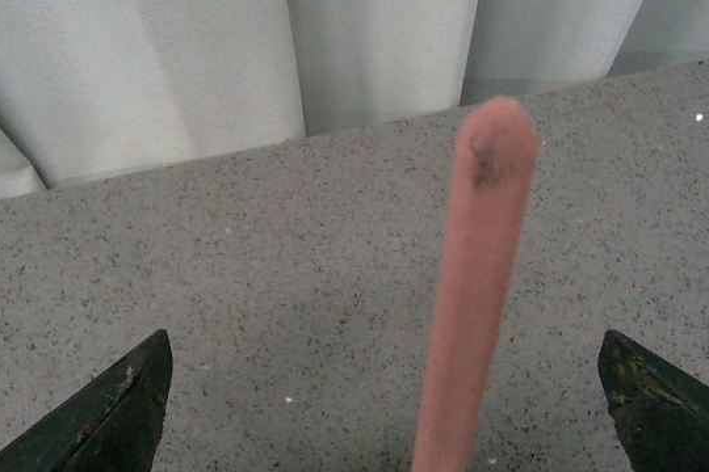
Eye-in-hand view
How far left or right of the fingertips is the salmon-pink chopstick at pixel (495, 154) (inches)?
Lining my fingers up with the salmon-pink chopstick at pixel (495, 154) takes a sideways move of 0.3 inches right.

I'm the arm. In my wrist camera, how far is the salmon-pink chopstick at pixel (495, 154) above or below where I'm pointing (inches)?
The TCP, moving up or down in the tool frame to center on the salmon-pink chopstick at pixel (495, 154), needs to go 2.0 inches up.

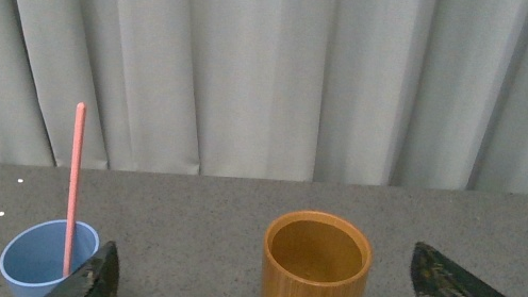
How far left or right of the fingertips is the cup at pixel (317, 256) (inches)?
Lining my fingers up with the cup at pixel (317, 256) takes a sideways move of 2.9 inches right.

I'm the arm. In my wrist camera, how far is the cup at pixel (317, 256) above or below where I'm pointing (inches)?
The TCP, moving up or down in the tool frame to center on the cup at pixel (317, 256), needs to go 7.4 inches down.

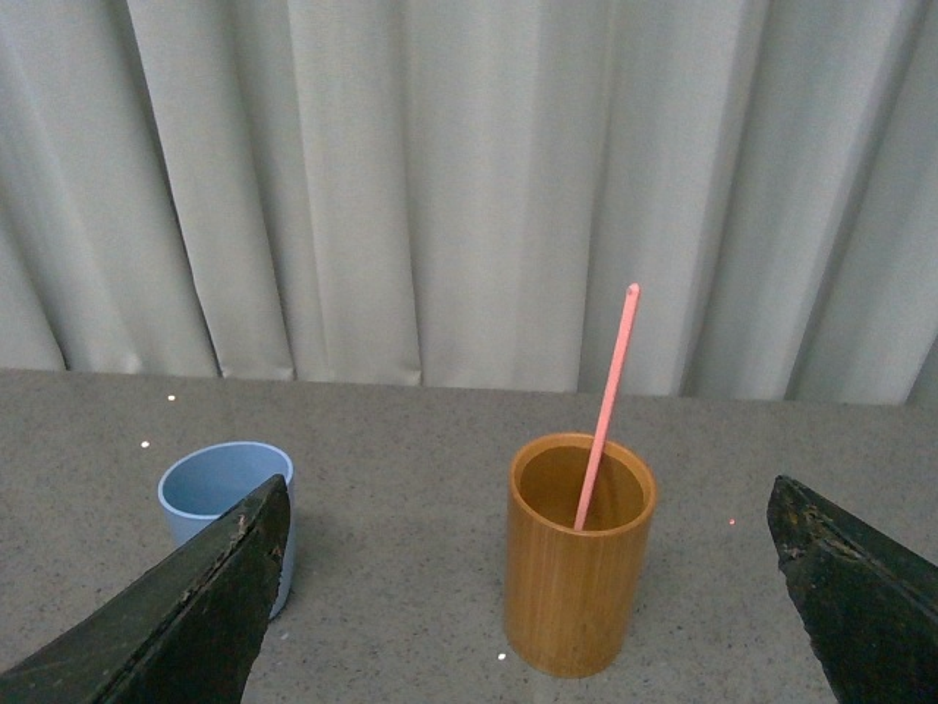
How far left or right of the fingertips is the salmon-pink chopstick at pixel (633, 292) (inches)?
Lining my fingers up with the salmon-pink chopstick at pixel (633, 292) takes a sideways move of 3.4 inches right.

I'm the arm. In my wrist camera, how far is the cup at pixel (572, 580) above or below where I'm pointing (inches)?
The TCP, moving up or down in the tool frame to center on the cup at pixel (572, 580), needs to go 7.5 inches down.

